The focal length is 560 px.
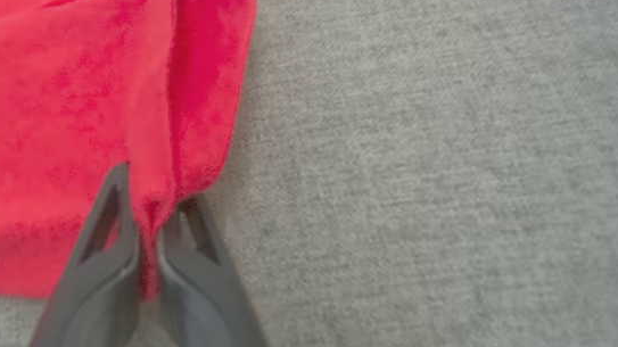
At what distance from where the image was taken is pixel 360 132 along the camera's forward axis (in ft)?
0.384

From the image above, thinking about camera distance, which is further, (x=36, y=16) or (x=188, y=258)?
(x=36, y=16)

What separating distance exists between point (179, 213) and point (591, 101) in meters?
0.081

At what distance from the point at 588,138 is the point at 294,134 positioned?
5.3 cm

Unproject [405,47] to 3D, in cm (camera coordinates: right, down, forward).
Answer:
(2.0, -2.7, 12.6)

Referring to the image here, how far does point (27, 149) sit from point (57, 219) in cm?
1.8

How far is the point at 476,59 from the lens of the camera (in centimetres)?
12.5

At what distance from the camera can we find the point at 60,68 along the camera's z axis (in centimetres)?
11.1

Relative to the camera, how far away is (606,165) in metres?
0.114

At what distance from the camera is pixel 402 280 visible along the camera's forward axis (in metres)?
0.105

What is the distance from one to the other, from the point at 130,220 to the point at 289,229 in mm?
33

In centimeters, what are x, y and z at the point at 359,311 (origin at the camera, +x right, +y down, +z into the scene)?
(0.8, 2.3, 10.3)

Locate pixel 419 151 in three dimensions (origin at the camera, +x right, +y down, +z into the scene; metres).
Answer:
(0.020, -0.004, 0.115)

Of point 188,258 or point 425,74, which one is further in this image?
point 425,74

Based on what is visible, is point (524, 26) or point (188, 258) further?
point (524, 26)

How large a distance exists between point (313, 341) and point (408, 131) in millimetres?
44

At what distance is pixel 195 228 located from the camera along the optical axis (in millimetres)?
88

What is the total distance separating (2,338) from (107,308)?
4.3cm

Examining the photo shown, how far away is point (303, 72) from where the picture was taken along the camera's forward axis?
0.406ft

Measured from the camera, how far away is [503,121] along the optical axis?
0.387 feet

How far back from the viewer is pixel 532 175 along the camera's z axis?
11.3 cm
